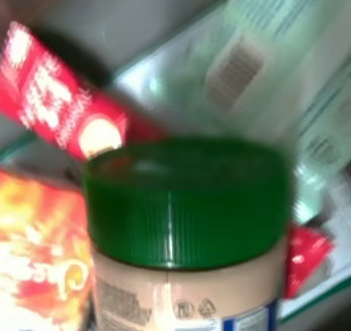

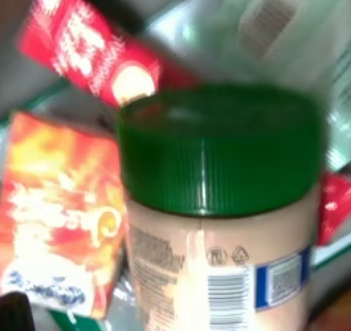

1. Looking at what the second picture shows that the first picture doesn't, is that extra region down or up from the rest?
Down.
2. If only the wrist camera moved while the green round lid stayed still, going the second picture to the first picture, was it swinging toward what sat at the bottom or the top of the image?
The top.
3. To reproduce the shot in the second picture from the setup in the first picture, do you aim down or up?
Down.
